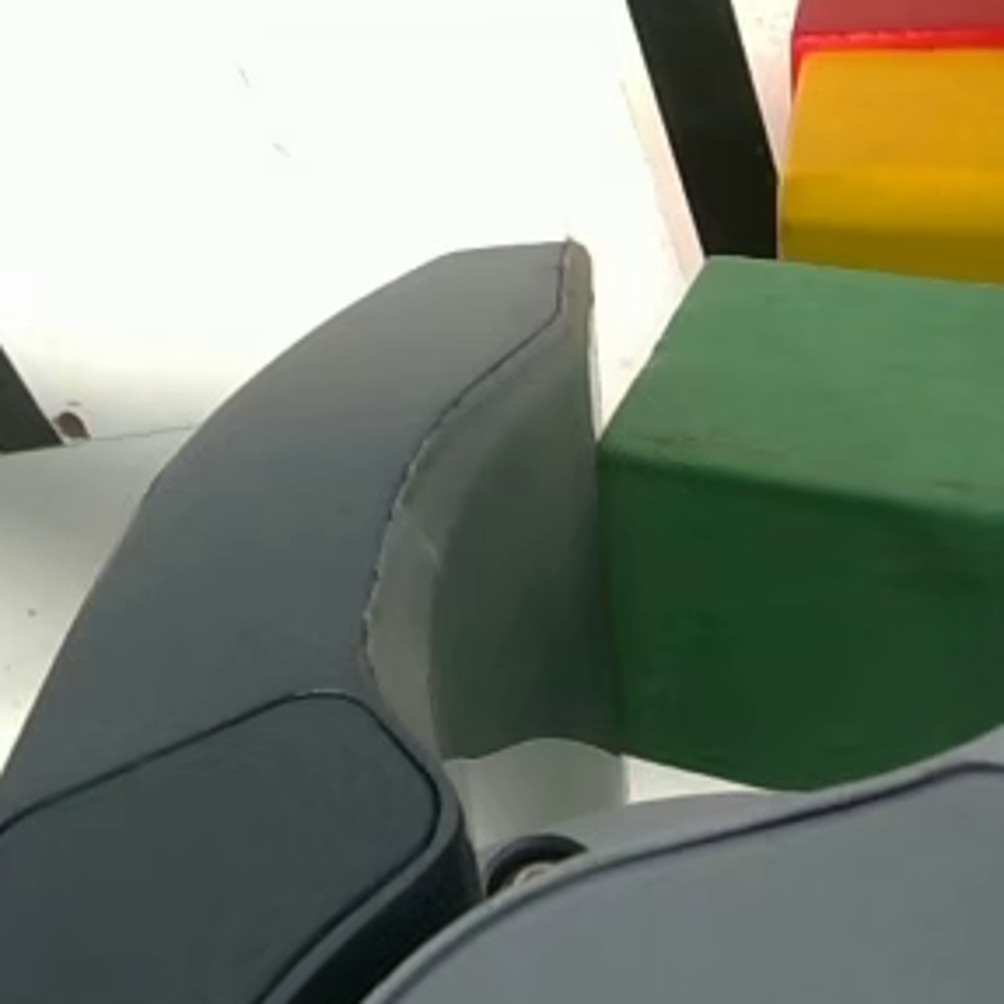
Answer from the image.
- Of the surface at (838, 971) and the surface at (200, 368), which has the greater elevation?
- The surface at (838, 971)
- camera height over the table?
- 233 millimetres
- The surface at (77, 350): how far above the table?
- 0 millimetres
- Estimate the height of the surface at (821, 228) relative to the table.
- 81 millimetres
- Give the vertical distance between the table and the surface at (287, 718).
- 187 millimetres
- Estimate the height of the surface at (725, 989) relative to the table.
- 202 millimetres
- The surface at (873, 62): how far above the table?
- 46 millimetres
